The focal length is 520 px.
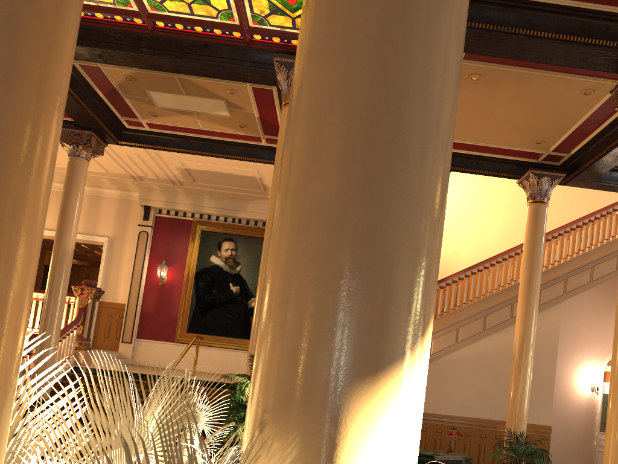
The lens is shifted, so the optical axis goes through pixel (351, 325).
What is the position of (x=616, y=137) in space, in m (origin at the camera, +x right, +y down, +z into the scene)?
(4.01, -2.86, 7.99)

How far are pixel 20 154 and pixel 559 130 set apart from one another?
8.80 m

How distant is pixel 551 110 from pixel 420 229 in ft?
26.2

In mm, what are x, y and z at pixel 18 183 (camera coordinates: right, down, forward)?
(-642, -272, 1009)

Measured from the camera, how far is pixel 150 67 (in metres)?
7.24

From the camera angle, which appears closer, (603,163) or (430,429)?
(603,163)

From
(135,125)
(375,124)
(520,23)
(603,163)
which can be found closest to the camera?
(375,124)

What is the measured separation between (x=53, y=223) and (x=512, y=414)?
43.6ft

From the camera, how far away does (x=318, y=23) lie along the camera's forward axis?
991 millimetres

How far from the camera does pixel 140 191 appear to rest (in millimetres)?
14278

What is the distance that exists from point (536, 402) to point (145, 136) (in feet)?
31.8

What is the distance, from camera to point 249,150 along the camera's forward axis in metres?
10.3

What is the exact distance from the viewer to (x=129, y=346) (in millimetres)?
14250

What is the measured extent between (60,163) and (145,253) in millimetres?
2955

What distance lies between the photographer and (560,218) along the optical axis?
15450 millimetres

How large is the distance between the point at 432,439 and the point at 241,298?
6.73 metres

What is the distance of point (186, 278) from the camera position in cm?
1450

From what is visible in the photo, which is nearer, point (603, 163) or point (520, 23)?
point (520, 23)

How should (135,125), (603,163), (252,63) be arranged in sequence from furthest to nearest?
(135,125), (603,163), (252,63)

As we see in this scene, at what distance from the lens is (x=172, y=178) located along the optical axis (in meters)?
13.2

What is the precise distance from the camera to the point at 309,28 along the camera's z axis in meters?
1.01

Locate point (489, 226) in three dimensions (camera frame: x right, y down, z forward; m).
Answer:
(4.02, -2.90, 15.33)

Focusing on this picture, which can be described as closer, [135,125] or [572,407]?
[135,125]
